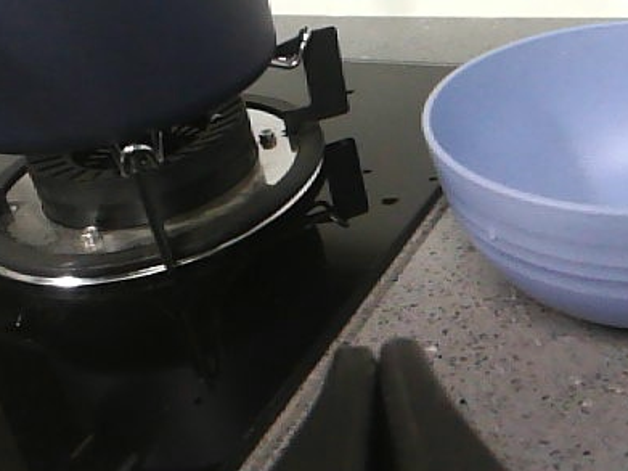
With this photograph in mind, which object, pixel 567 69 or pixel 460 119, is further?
pixel 567 69

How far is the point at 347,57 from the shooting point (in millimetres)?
540

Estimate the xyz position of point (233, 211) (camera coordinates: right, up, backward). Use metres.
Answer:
(-0.036, 0.011, -0.364)

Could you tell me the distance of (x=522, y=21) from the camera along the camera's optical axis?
541 millimetres

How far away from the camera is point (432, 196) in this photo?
1.196 feet

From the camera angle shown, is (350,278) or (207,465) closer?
(207,465)

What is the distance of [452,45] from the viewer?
52.8 cm

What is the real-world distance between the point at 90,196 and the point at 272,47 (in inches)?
4.24

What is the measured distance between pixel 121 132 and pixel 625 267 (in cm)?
20.5

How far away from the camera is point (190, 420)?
274 millimetres

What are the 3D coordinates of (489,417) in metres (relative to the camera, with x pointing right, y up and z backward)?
(0.056, -0.058, -0.251)

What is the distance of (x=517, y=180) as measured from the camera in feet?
1.050

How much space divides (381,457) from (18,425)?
226mm

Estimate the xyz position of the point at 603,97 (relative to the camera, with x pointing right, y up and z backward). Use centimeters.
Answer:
(12.3, 5.9, -32.4)

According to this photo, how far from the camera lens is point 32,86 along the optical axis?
0.312m

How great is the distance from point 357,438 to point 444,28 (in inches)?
20.11

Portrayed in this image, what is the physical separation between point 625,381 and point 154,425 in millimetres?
156

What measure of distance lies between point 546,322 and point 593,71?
114 mm

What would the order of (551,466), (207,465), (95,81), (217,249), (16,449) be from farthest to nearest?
1. (217,249)
2. (95,81)
3. (16,449)
4. (207,465)
5. (551,466)

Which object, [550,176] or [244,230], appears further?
[244,230]

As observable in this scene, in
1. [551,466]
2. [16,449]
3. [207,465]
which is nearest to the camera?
[551,466]

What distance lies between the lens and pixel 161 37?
313mm

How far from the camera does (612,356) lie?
0.261m
